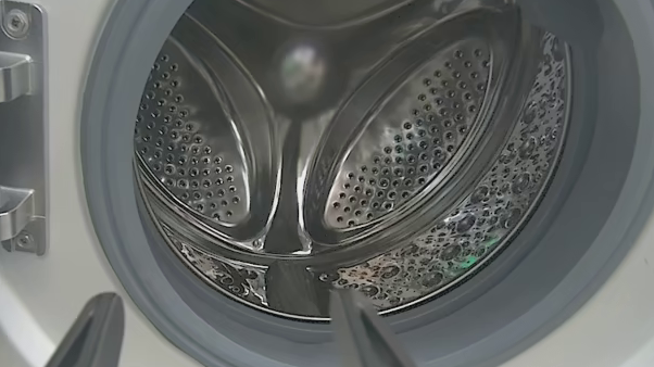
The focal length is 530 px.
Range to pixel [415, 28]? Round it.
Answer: About 54 centimeters from the camera.
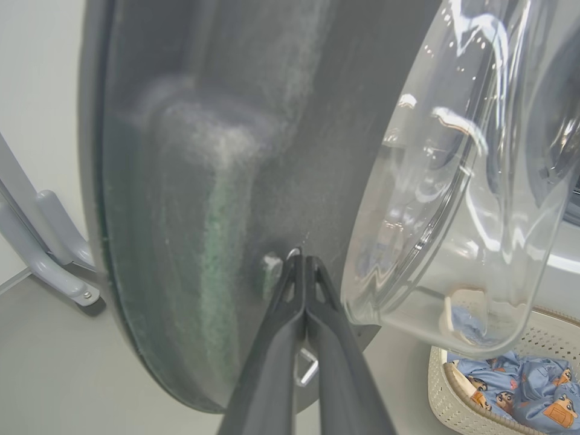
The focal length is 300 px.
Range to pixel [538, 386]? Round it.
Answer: About 43 centimeters from the camera.
